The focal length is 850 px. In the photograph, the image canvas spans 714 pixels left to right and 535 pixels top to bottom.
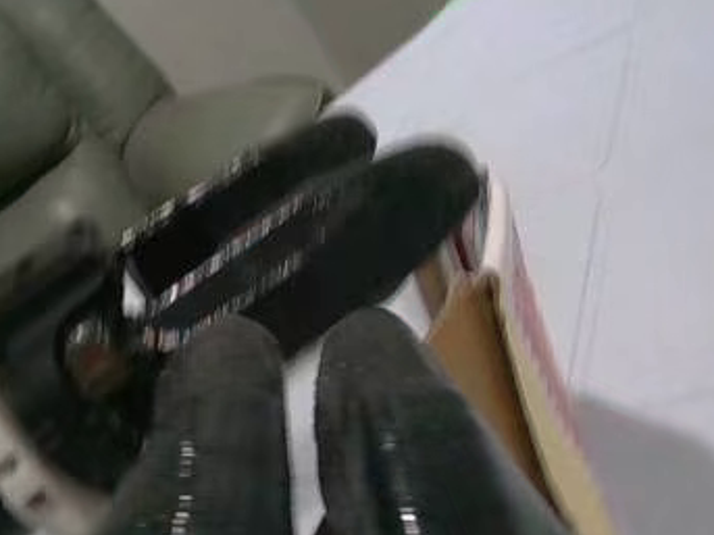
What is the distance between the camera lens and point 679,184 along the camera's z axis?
28.6 centimetres

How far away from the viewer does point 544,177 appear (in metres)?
0.331

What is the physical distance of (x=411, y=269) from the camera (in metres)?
0.169

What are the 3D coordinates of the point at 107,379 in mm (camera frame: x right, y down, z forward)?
(-50, 23, 165)

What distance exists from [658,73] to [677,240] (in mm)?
106

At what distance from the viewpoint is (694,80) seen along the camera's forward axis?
12.98 inches

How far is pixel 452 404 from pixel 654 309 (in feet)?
0.613

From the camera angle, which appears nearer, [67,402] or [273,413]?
[273,413]

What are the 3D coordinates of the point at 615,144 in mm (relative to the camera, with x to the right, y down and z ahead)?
(91, -44, 323)

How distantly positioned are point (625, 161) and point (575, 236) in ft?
0.126

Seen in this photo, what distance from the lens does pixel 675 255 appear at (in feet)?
0.855

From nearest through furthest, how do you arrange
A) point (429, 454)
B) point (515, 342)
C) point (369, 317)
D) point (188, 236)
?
point (429, 454) → point (369, 317) → point (515, 342) → point (188, 236)

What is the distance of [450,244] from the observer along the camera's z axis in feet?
0.563

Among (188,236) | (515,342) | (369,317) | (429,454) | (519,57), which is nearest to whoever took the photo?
(429,454)

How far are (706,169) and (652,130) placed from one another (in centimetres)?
3.9

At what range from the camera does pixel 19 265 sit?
18.0cm

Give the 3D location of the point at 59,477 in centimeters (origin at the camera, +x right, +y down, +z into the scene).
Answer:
(-6.2, 4.4, 16.8)

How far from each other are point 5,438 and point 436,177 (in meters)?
0.100

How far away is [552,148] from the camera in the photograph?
1.134 feet

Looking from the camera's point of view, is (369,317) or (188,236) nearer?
(369,317)

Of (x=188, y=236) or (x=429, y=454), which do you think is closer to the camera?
(x=429, y=454)

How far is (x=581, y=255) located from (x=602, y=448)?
0.083 metres

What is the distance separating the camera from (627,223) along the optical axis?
284mm
